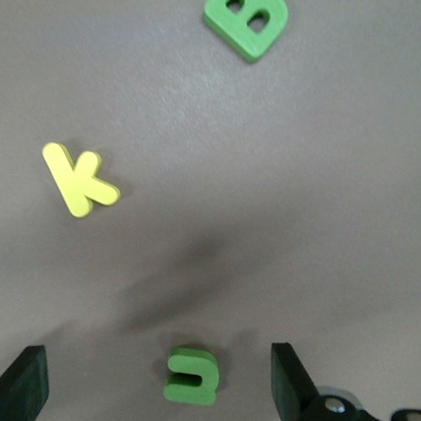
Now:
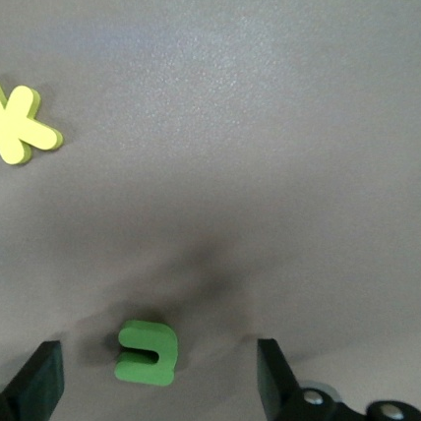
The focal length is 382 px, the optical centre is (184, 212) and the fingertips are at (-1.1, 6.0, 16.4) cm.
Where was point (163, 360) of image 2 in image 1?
[206, 382]
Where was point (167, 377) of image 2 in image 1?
[210, 397]
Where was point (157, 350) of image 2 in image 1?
[201, 374]
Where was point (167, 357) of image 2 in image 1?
[209, 380]
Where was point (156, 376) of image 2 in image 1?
[200, 396]
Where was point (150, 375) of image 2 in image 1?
[195, 396]
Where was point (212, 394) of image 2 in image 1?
[248, 411]
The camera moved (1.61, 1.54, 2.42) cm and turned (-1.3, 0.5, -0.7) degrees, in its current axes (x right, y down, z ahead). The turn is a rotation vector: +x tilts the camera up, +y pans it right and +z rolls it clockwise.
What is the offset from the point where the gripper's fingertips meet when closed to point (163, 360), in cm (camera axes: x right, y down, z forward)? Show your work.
In image 1: (206, 382)
Lens distortion: small
With the camera's turn undone = (206, 382) rotated by (1.3, -0.5, 0.7) degrees = (200, 372)
Shift in x = 200 − 163 = 37 px
Pixels from centre = 200 − 184 = 16 px
Depth = (focal length × move right − pixels from centre × move ahead) ÷ shift = (382 × 1.61 − 16 × 2.42) ÷ 37 = (615.02 − 38.72) ÷ 37 = 576.3 ÷ 37 = 15.6 cm
Right of the camera = (x − centre x) × depth ÷ focal length = (163 − 184) × 15.6 ÷ 382 = -0.9 cm
Down from the camera = (y − centre y) × depth ÷ focal length = (360 − 212) × 15.6 ÷ 382 = 6.0 cm
From the fingertips = (right, down, depth) − fingertips = (-0.9, 6.0, 15.6) − (-1.1, 6.0, 16.4) = (0.2, 0.0, -0.8) cm
Between the fingers? yes
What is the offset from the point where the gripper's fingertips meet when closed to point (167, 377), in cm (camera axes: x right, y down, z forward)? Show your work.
In image 1: (210, 397)
Lens distortion: small
With the camera's turn undone = (210, 397) rotated by (1.3, -0.5, 0.7) degrees = (204, 387)
Shift in x = 204 − 167 = 37 px
Pixels from centre = 204 − 184 = 20 px
Depth = (focal length × move right − pixels from centre × move ahead) ÷ shift = (382 × 1.61 − 20 × 2.42) ÷ 37 = (615.02 − 48.4) ÷ 37 = 566.62 ÷ 37 = 15.3 cm
Right of the camera = (x − centre x) × depth ÷ focal length = (167 − 184) × 15.3 ÷ 382 = -0.7 cm
Down from the camera = (y − centre y) × depth ÷ focal length = (377 − 212) × 15.3 ÷ 382 = 6.6 cm
From the fingertips = (right, down, depth) − fingertips = (-0.7, 6.6, 15.3) − (-1.1, 6.0, 16.4) = (0.4, 0.6, -1.1) cm
Between the fingers? yes
